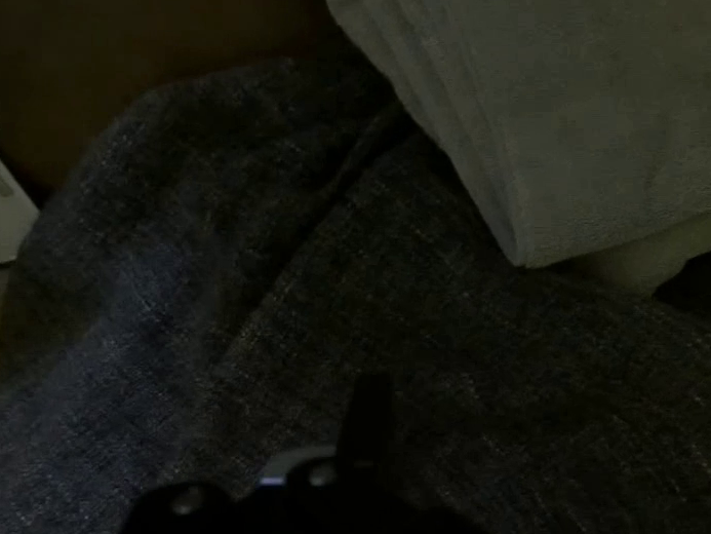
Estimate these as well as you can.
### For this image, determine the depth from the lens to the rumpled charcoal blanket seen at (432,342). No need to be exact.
402 millimeters

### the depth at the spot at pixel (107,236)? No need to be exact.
532 millimeters

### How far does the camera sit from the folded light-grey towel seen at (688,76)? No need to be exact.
361 millimeters

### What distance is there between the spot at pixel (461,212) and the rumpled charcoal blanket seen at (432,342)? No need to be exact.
76 millimeters

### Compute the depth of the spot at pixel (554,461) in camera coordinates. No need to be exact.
360 millimeters

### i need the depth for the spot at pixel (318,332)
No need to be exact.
429 millimeters

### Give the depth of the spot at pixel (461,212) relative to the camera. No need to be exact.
419 millimeters

